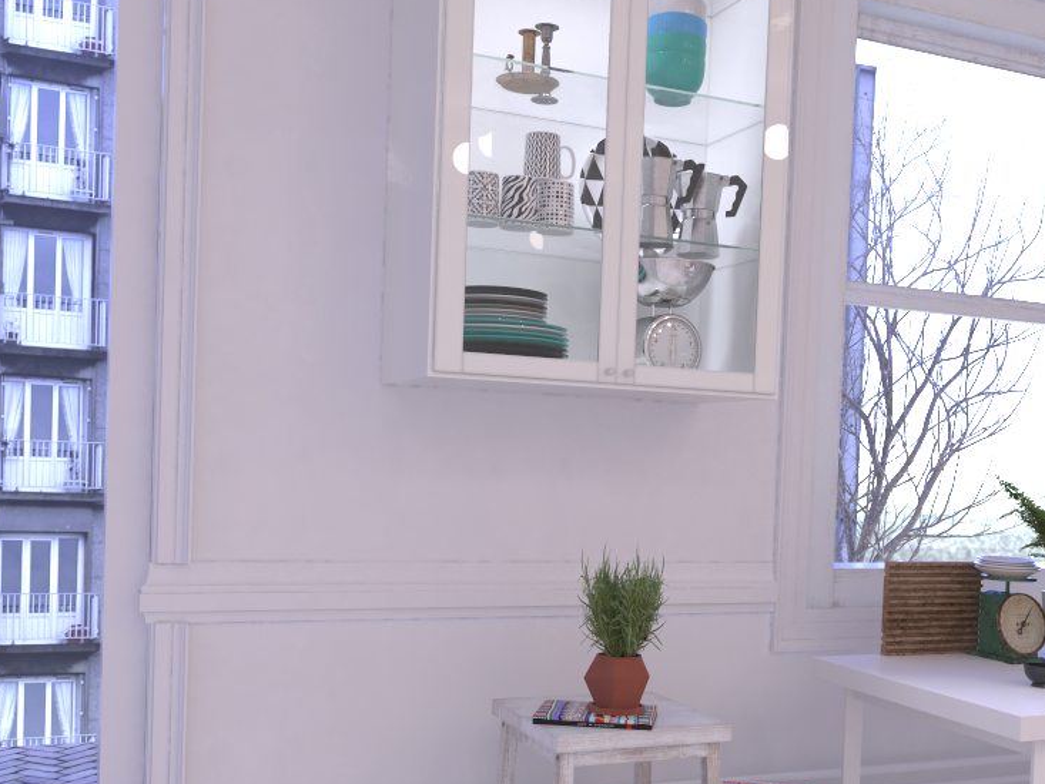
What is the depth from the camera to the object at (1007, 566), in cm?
319.9
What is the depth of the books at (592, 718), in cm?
267.0
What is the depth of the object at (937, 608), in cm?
322.4
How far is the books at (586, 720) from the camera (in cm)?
267.0
